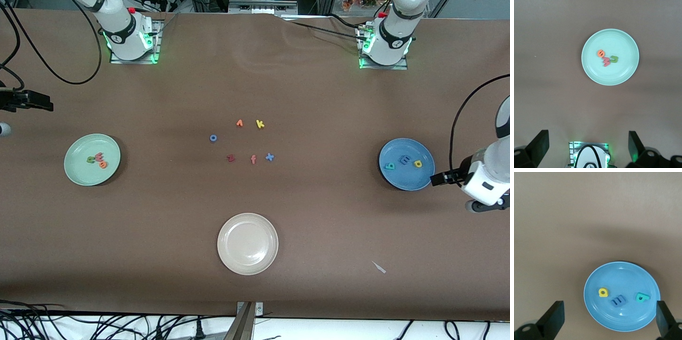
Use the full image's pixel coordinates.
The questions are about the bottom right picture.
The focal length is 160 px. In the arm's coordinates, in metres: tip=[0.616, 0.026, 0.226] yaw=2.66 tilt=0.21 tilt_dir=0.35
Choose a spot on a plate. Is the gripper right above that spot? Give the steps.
Plate: at (623, 317)
Spot straight below the gripper: (629, 246)
Gap right in the picture ≈ -0.017 m
Gap up in the picture ≈ -0.202 m
Picture right, in the arm's axes = (cos(yaw), sin(yaw)) = (cos(2.66), sin(2.66)) = (-0.886, 0.463)
Picture up, in the arm's axes = (-sin(yaw), cos(yaw)) = (-0.463, -0.886)
Move = gap right * picture right + gap up * picture up = -0.017 * (-0.886, 0.463) + (-0.202) * (-0.463, -0.886) = (0.109, 0.171) m
New position = tip + move = (0.616, 0.026) + (0.109, 0.171) = (0.725, 0.197) m
Distance to move = sqrt(0.109^2 + 0.171^2) = 0.203 m
Lined up (within 0.02 m)? 0.203 >= 0.02, so no
